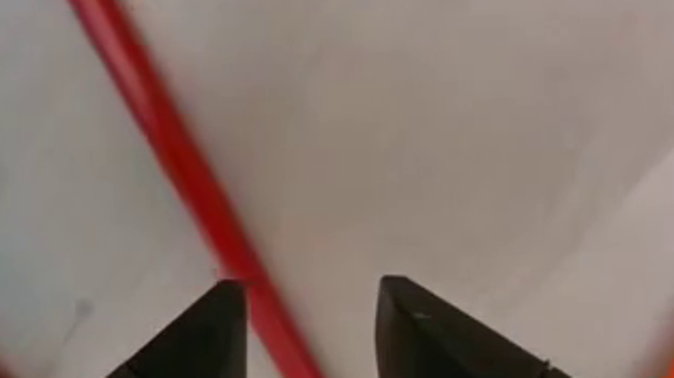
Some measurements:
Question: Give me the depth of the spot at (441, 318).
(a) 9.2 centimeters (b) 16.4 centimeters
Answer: a

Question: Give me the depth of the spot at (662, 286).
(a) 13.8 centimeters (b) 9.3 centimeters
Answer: a

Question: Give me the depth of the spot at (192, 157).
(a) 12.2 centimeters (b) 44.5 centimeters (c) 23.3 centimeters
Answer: a

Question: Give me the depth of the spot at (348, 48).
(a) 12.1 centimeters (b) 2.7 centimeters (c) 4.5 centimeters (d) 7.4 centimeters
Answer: a

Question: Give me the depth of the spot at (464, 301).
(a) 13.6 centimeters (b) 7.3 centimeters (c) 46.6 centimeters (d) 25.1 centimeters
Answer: a

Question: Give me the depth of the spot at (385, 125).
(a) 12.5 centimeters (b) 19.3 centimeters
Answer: a

